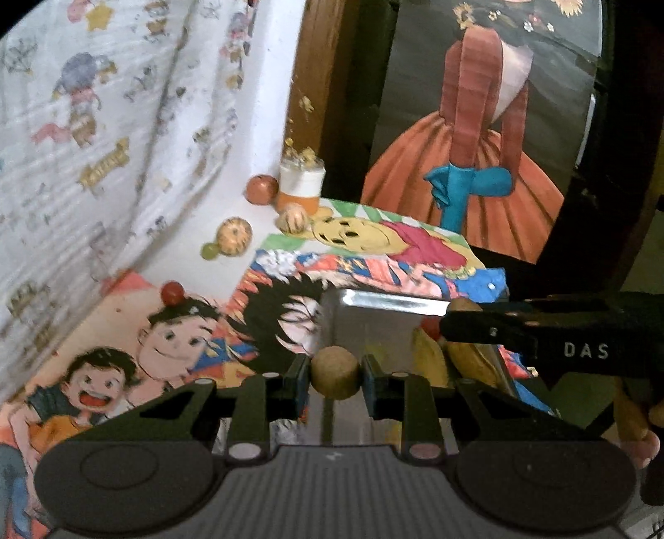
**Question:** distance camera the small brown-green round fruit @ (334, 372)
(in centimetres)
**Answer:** 13 centimetres

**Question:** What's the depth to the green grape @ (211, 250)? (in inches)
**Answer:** 16 inches

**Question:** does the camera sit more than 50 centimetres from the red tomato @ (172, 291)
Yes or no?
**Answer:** no

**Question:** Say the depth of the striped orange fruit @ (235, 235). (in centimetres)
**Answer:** 40 centimetres

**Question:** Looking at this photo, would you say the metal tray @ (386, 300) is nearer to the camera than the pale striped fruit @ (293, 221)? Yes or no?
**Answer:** yes

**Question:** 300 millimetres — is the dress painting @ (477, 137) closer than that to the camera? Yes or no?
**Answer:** no

